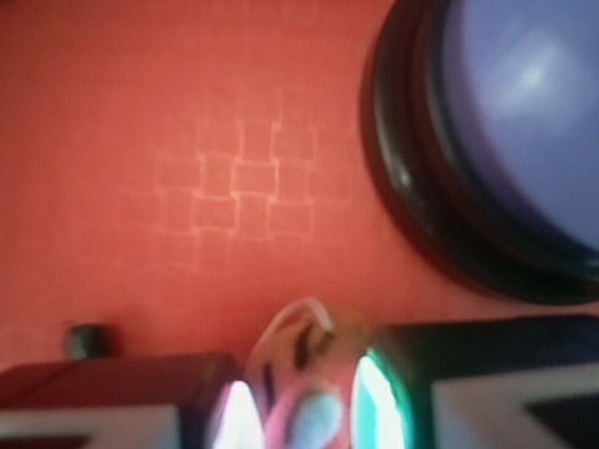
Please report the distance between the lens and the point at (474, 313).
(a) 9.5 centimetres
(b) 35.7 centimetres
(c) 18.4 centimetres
a
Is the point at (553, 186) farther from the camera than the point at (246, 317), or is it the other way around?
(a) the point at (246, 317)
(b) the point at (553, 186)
a
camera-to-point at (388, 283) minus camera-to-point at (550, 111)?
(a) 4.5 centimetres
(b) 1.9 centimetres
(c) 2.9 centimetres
c
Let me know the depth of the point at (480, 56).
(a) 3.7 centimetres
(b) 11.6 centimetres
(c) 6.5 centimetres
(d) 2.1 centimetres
c
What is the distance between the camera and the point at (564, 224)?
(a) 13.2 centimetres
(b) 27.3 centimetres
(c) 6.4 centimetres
c
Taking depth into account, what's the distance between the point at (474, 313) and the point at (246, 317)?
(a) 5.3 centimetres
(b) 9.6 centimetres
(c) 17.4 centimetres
a
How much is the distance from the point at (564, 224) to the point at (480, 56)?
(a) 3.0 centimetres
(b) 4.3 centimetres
a
